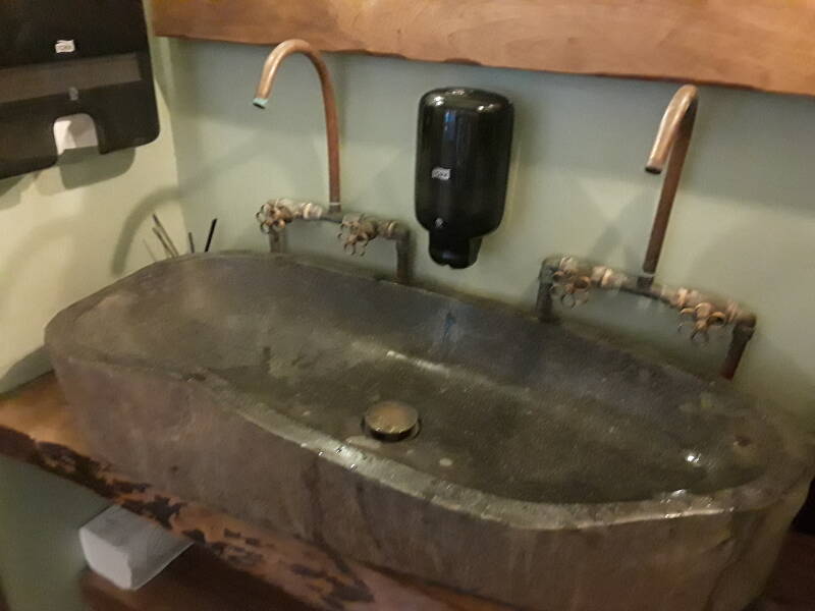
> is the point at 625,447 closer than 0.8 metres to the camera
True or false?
false
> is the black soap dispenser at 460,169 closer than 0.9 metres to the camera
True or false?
false
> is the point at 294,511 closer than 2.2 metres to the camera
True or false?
true
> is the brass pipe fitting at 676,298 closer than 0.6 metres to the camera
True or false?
false
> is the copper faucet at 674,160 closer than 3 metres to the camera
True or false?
true
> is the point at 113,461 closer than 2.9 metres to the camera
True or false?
true
